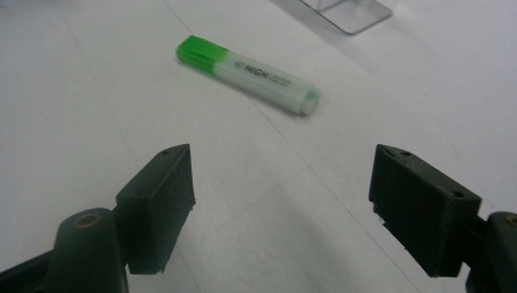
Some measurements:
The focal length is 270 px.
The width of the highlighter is 24 mm.
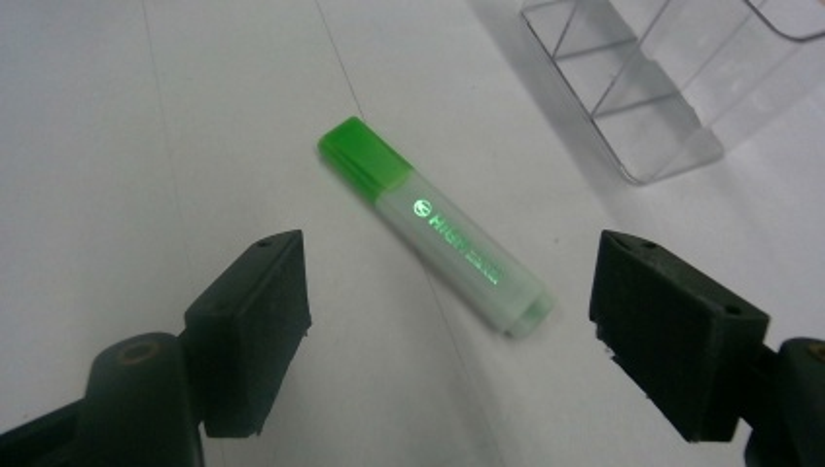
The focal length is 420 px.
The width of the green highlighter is 23 mm.
